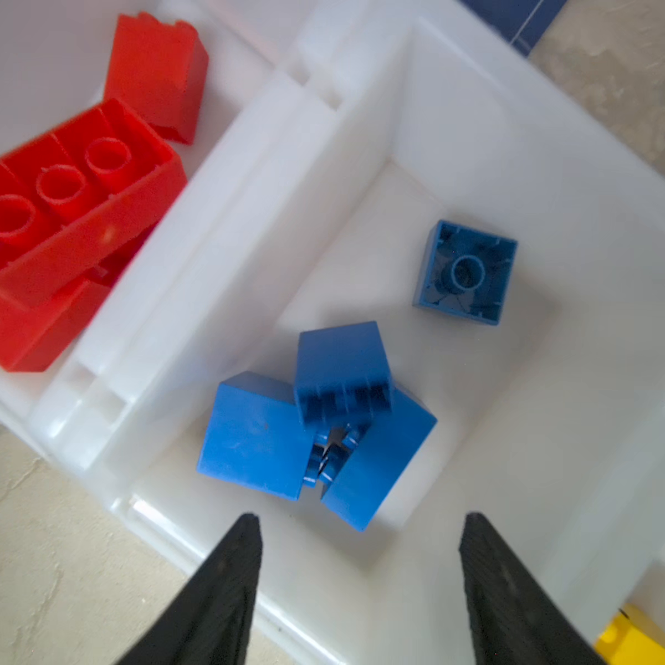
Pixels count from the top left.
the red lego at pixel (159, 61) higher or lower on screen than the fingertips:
higher
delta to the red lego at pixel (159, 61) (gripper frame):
left by 8.1cm; up by 11.0cm; forward by 12.2cm
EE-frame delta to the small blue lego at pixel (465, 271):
right by 4.5cm; up by 3.7cm; forward by 8.6cm
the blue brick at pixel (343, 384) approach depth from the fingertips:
4.2cm
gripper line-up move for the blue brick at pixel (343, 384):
left by 0.5cm; up by 1.5cm
